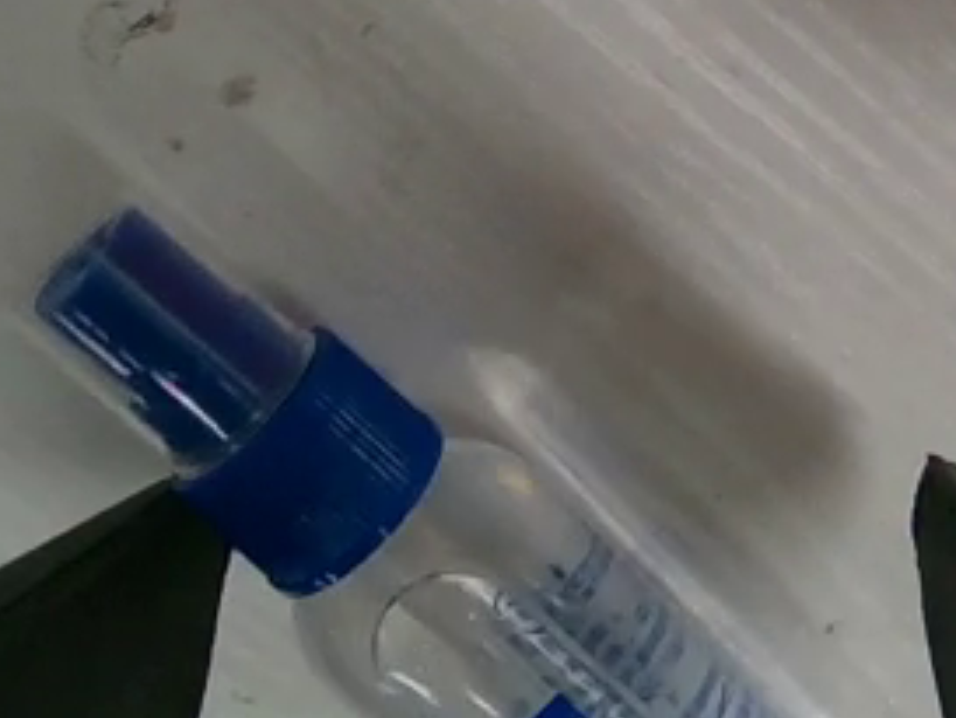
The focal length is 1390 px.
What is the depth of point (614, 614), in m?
0.142
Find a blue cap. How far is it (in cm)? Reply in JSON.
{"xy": [302, 450], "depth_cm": 12.7}
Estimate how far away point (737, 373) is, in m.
0.160
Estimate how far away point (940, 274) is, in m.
0.158
